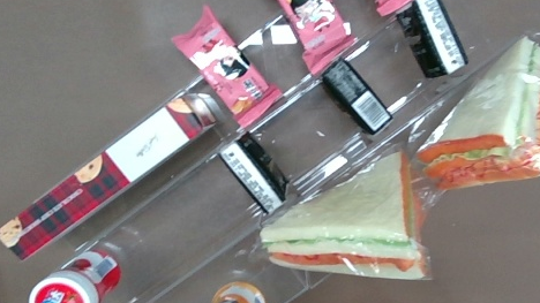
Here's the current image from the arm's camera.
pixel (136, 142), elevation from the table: 0.113 metres.
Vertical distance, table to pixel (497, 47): 0.000 metres.
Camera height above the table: 0.552 metres.
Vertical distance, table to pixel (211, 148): 0.017 metres.
